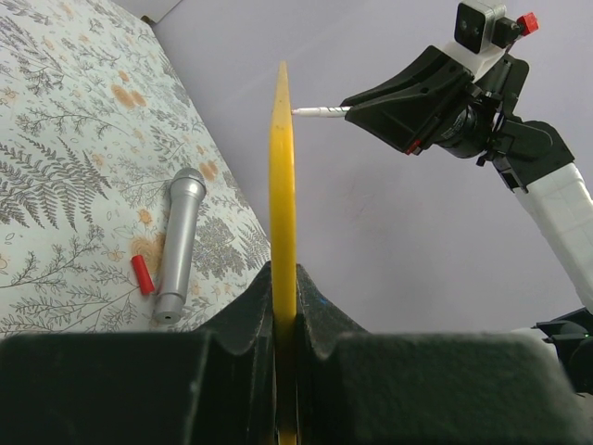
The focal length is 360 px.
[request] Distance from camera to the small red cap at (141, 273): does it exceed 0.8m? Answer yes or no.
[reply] No
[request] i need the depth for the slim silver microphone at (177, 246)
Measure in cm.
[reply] That's 41.2cm.
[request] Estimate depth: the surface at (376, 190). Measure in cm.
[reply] Approximately 72.9cm.
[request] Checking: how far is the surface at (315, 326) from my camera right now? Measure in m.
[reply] Estimated at 0.080m.
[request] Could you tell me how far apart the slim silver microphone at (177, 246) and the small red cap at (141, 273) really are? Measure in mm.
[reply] Somewhere around 56mm.
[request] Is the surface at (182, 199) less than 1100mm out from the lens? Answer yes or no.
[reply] Yes
